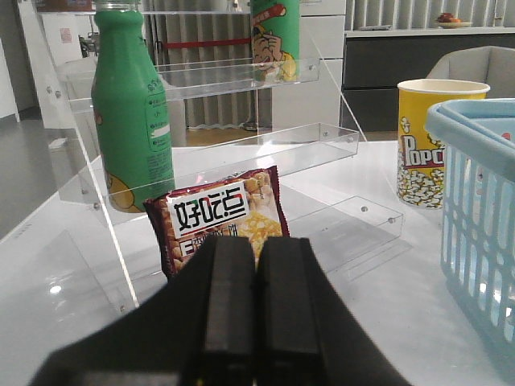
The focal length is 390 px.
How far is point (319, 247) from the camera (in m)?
0.503
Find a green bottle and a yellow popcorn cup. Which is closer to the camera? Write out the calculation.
Green bottle: at (127, 90), depth: about 34.3 cm
Yellow popcorn cup: at (421, 152), depth: about 56.8 cm
Compare the depths: 34.3 < 56.8
Answer: green bottle
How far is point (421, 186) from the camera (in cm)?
58.7
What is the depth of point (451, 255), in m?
0.402
